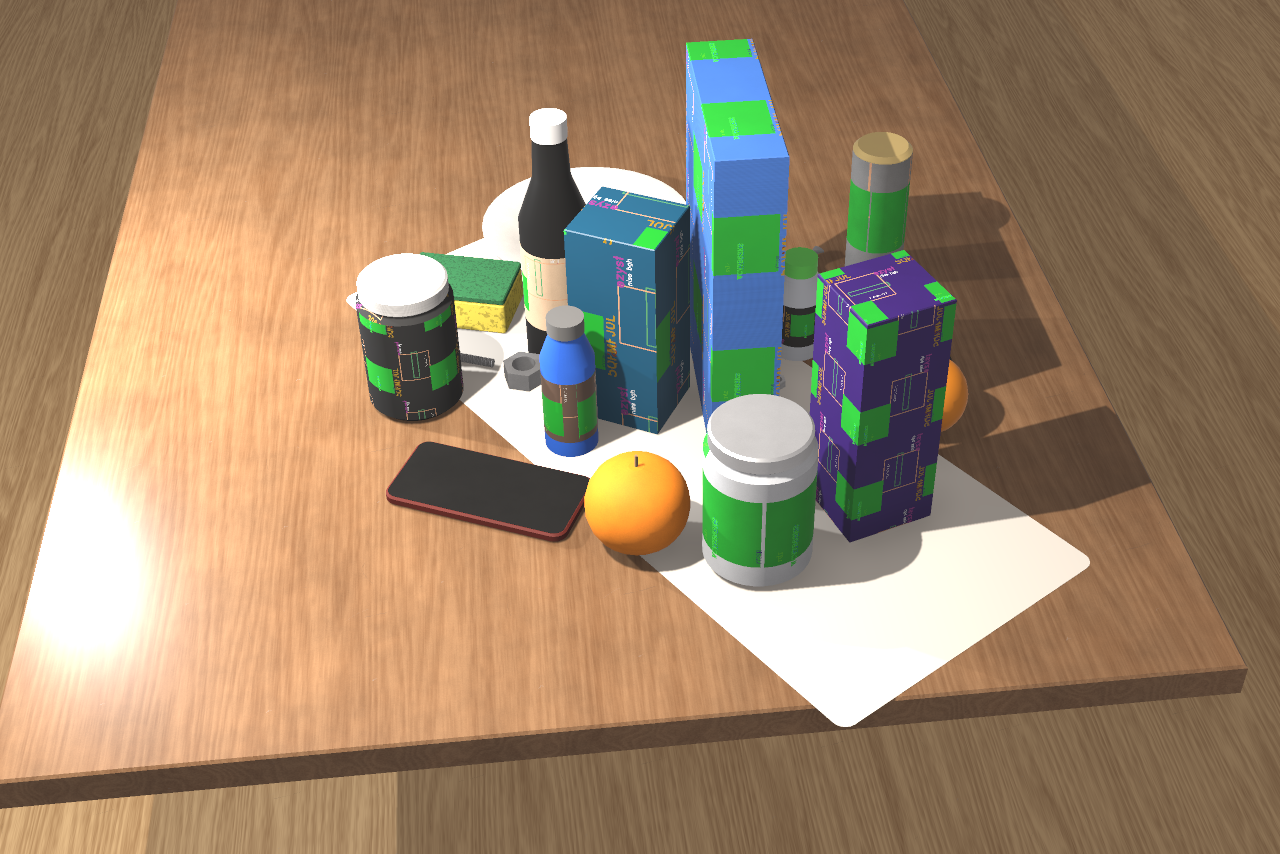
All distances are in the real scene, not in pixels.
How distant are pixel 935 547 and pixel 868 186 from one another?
37.1 centimetres

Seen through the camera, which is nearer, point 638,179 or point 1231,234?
point 638,179

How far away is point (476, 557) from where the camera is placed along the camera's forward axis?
4.219ft

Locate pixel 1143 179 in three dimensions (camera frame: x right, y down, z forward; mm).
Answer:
(949, -466, 3165)

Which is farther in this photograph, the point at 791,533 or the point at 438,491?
the point at 438,491

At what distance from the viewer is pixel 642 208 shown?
1325 millimetres

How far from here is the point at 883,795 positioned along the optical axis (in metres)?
2.06

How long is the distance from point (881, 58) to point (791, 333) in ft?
1.91

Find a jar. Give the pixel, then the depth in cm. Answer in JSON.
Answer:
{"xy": [759, 490], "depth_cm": 118.7}

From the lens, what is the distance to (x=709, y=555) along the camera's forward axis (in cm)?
125.8

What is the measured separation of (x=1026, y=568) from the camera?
1265 mm

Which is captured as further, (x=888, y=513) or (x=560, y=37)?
(x=560, y=37)

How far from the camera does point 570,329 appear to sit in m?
1.30

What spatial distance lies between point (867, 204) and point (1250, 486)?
124.5cm

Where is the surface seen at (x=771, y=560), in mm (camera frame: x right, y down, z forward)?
(96, 98, 1231)

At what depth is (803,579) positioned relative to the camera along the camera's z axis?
1260mm

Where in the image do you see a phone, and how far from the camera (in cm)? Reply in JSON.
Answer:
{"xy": [490, 491], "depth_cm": 133.2}

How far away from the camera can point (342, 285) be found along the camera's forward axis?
5.162 ft

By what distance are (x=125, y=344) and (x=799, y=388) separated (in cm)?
60.4
